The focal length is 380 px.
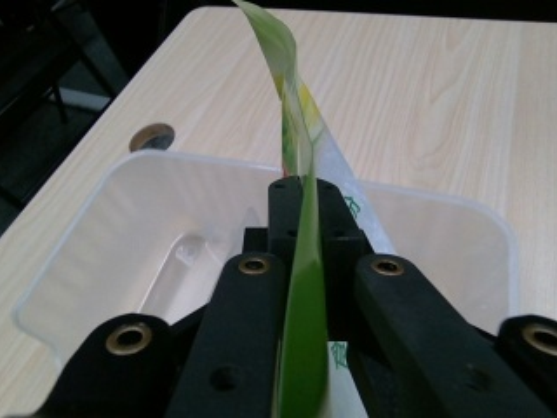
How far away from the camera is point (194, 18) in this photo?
0.516 metres

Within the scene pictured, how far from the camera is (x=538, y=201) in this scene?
0.285 metres

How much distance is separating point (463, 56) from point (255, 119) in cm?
22.4

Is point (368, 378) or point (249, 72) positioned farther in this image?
point (249, 72)

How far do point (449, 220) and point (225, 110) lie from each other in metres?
0.269

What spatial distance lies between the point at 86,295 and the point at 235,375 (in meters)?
0.225

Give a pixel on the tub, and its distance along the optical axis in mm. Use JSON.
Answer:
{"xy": [80, 253], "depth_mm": 232}

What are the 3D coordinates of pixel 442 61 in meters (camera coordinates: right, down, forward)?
(0.169, -0.151, 0.388)

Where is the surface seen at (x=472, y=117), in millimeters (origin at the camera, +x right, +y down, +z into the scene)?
(175, -82, 340)

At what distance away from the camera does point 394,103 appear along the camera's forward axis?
0.366 meters

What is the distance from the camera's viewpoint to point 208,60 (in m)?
0.455

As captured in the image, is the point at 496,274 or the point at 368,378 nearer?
the point at 368,378

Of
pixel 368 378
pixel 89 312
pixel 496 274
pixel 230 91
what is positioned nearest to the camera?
pixel 368 378

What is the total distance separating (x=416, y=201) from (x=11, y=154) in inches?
64.39

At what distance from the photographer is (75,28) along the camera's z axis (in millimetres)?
1820

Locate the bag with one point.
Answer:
[301,288]

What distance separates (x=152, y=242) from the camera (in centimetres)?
29.5

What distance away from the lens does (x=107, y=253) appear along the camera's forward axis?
253 millimetres

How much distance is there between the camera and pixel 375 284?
71 millimetres
